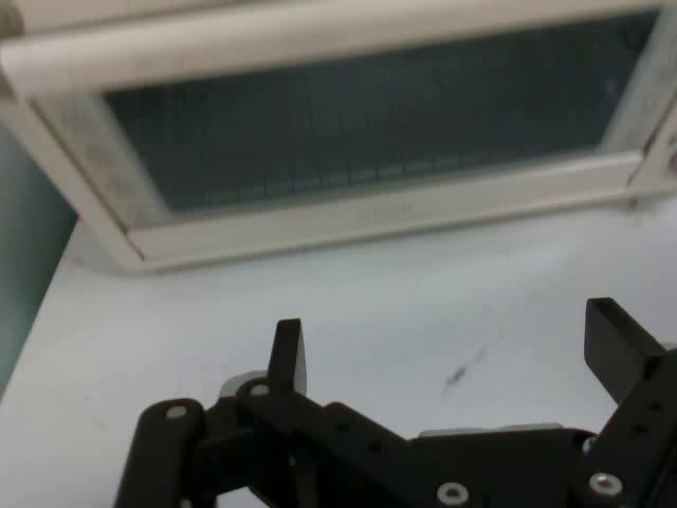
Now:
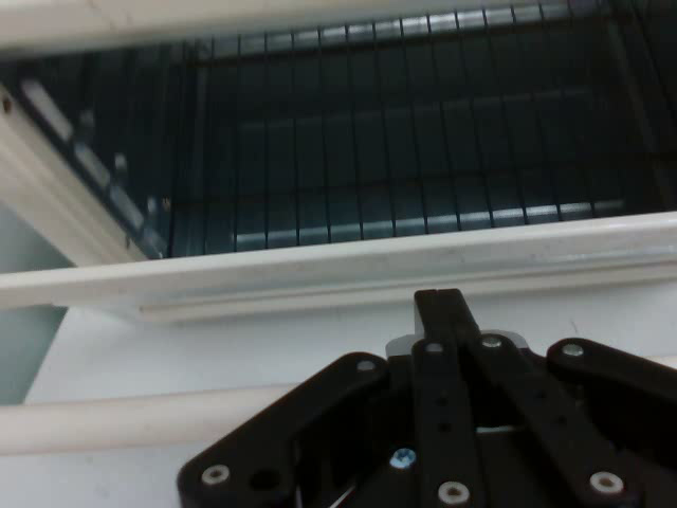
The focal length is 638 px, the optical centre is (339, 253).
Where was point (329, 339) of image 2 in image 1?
[296, 281]
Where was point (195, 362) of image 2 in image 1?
[178, 308]
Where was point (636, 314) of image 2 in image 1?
[551, 245]
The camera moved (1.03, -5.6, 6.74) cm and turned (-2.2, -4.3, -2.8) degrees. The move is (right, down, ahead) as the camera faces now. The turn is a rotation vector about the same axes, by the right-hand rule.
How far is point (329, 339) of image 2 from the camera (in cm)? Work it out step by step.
Match in image 1: (296, 281)
Lens distortion: small
With the camera's turn undone = (296, 281) rotated by (2.2, 4.3, 2.8) degrees = (343, 255)
Parallax in y = 255 - 339 = -84 px
Pixels from centre = 255 - 253 = 2 px
Depth = (focal length * move down - pixels from centre * move ahead) / parallax = (638 * (-5.6) - 2 * 6.74) / (-84) = (-3572.8 - 13.48) / (-84) = -3586.28 / (-84) = 42.7 cm
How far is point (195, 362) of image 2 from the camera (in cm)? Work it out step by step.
Match in image 1: (178, 308)
Lens distortion: small
With the camera's turn undone = (178, 308) rotated by (2.2, 4.3, 2.8) degrees = (227, 276)
Parallax in y = 276 - 362 = -86 px
Pixels from centre = 276 - 253 = 23 px
Depth = (focal length * move down - pixels from centre * move ahead) / parallax = (638 * (-5.6) - 23 * 6.74) / (-86) = (-3572.8 - 155.02) / (-86) = -3727.82 / (-86) = 43.3 cm
